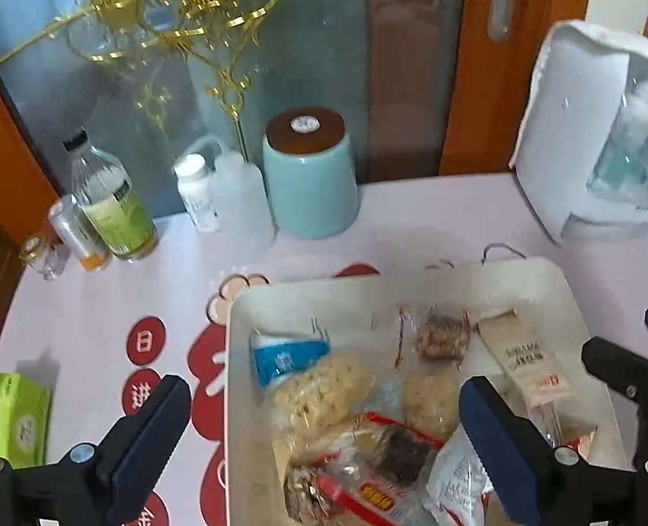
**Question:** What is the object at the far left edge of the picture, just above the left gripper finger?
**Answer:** It is a bright green box.

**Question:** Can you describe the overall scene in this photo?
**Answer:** A robot's two dark gripper fingers reach over a pale table with red decorations printed on it. A shallow white bin full of packaged snacks sits in front, with bottles, a can and a jar standing behind it. Gold-coloured ornamental metalwork and wood-framed glass panels are in the background.

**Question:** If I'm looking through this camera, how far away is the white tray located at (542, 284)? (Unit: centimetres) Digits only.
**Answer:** 30.6

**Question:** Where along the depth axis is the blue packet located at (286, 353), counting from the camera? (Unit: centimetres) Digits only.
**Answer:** 31.1

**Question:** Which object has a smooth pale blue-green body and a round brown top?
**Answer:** A lidded canister

